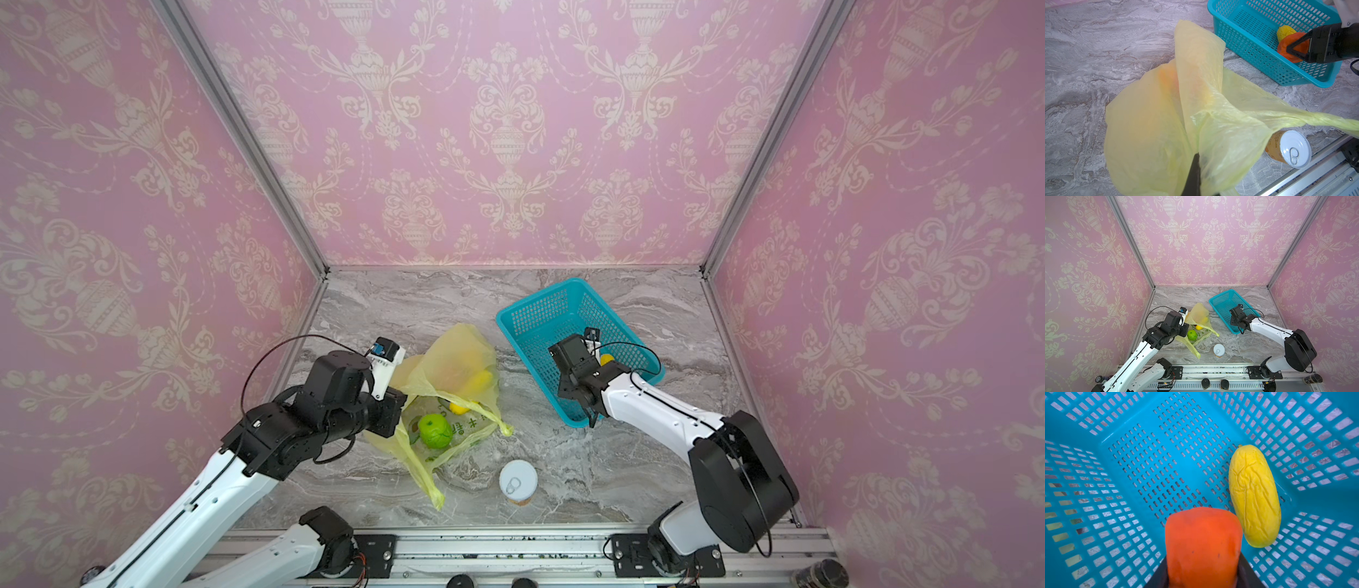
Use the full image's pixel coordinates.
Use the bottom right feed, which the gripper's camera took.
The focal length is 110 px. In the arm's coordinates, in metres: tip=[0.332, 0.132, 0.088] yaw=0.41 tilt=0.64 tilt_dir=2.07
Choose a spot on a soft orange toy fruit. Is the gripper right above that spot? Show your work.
Soft orange toy fruit: pixel (1203, 541)
Going straight down, the gripper lands at: (1201, 550)
Gap right in the picture: about 0.002 m
Gap up in the picture: about 0.015 m
Picture right, in the arm's axes = (cos(yaw), sin(yaw)) = (cos(0.41), sin(0.41)) = (0.917, 0.399)
Picture up, in the arm's axes = (-sin(yaw), cos(yaw)) = (-0.399, 0.917)
Move = gap right * picture right + gap up * picture up = 0.002 * (0.917, 0.399) + 0.015 * (-0.399, 0.917) = (-0.004, 0.015) m
Target = tip + move = (0.332, 0.132) + (-0.004, 0.015) = (0.328, 0.147) m
Length of the move = sqrt((-0.004)^2 + 0.015^2) = 0.016 m
Lined up (within 0.02 m)? 0.016 < 0.02, so yes
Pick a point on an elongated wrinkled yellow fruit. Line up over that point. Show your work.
Elongated wrinkled yellow fruit: pixel (1254, 495)
Going straight down, the gripper lands at: (1201, 550)
Gap right in the picture: about 0.061 m
Gap up in the picture: about 0.047 m
Picture right, in the arm's axes = (cos(yaw), sin(yaw)) = (cos(0.41), sin(0.41)) = (0.917, 0.399)
Picture up, in the arm's axes = (-sin(yaw), cos(yaw)) = (-0.399, 0.917)
Move = gap right * picture right + gap up * picture up = 0.061 * (0.917, 0.399) + 0.047 * (-0.399, 0.917) = (0.037, 0.067) m
Target = tip + move = (0.332, 0.132) + (0.037, 0.067) = (0.369, 0.199) m
Length of the move = sqrt(0.037^2 + 0.067^2) = 0.077 m
Lined up already (within 0.02 m)? 0.077 >= 0.02, so no
